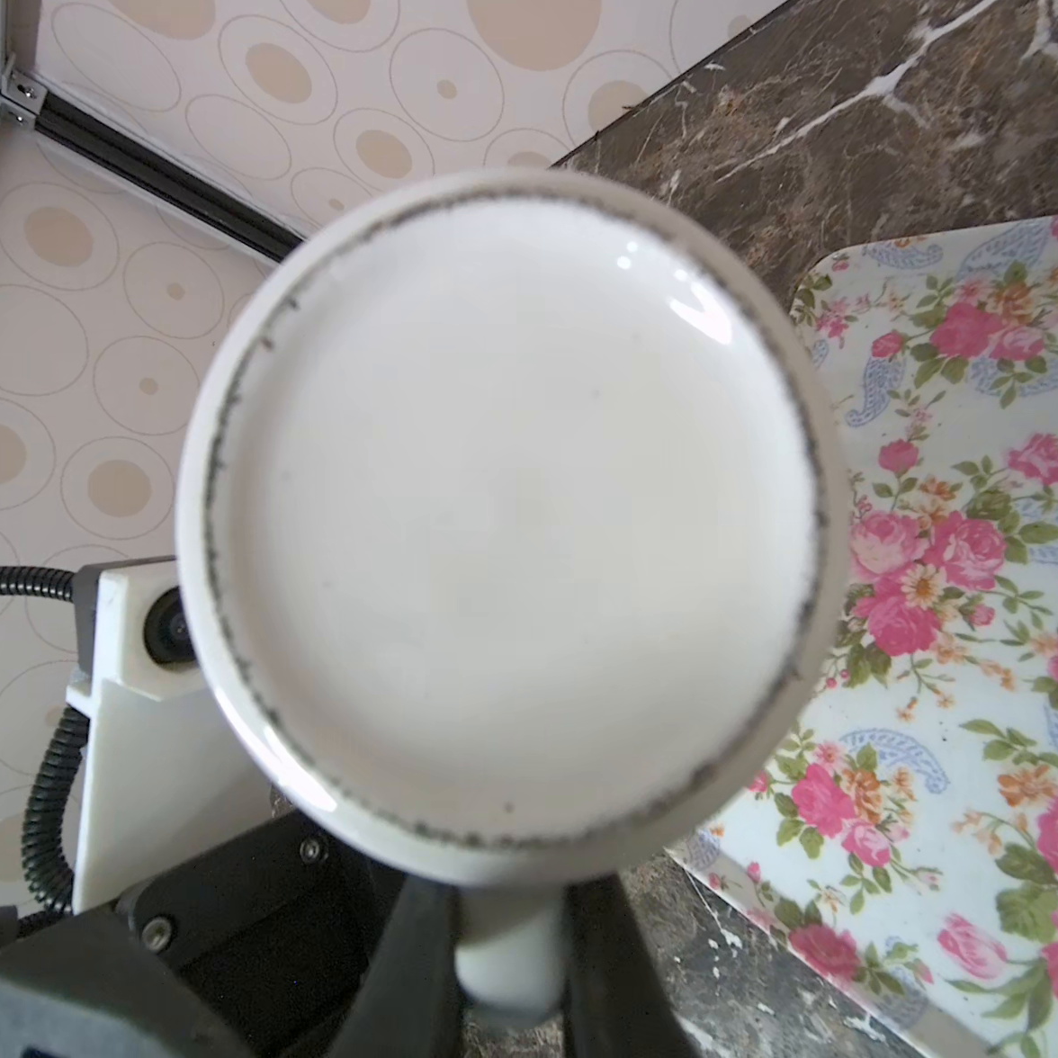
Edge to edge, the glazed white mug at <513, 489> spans 7cm.
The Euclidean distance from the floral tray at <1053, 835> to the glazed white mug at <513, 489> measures 26cm.
